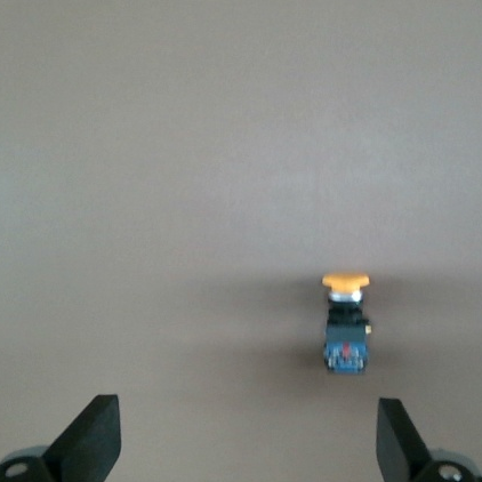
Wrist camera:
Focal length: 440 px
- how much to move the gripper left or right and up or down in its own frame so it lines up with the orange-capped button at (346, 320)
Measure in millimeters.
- Move 66 millimeters to the right and 22 millimeters down.
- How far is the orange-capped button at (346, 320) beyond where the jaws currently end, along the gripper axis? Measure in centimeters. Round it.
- It's 19 centimeters.
